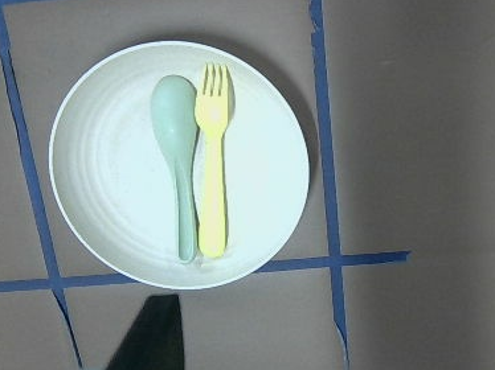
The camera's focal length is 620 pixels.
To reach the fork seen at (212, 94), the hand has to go left.
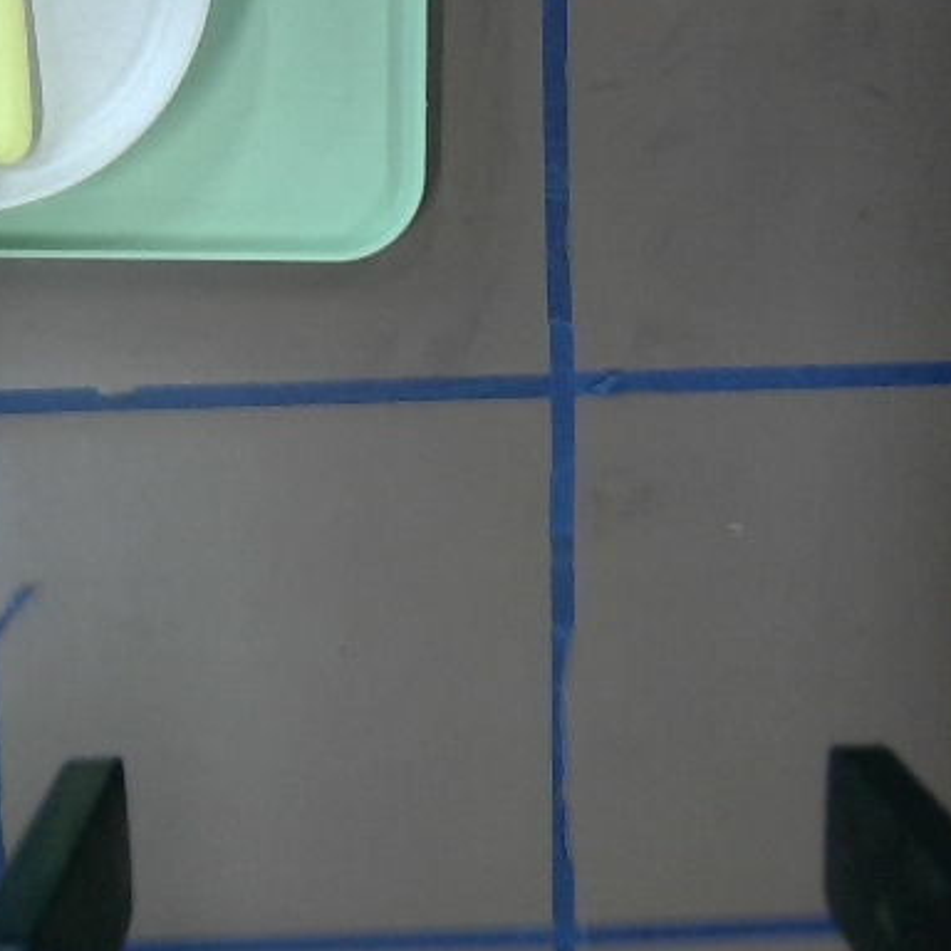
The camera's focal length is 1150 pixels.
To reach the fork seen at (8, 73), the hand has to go left.
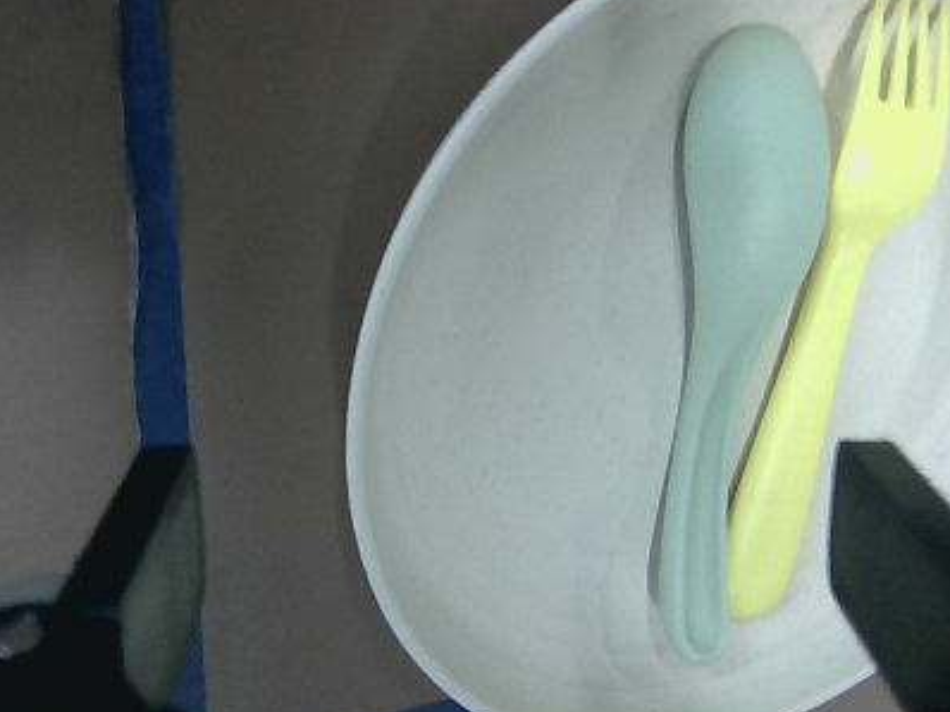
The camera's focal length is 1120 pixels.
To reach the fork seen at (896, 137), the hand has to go right.
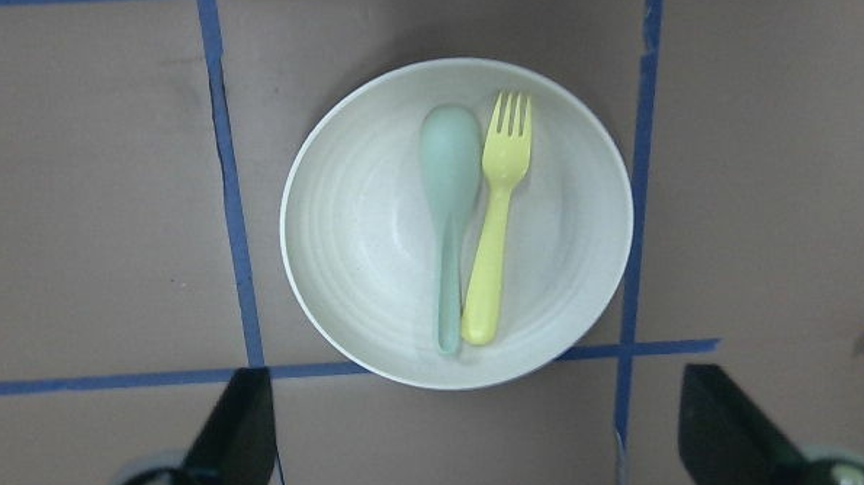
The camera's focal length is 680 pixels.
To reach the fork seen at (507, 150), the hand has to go right.
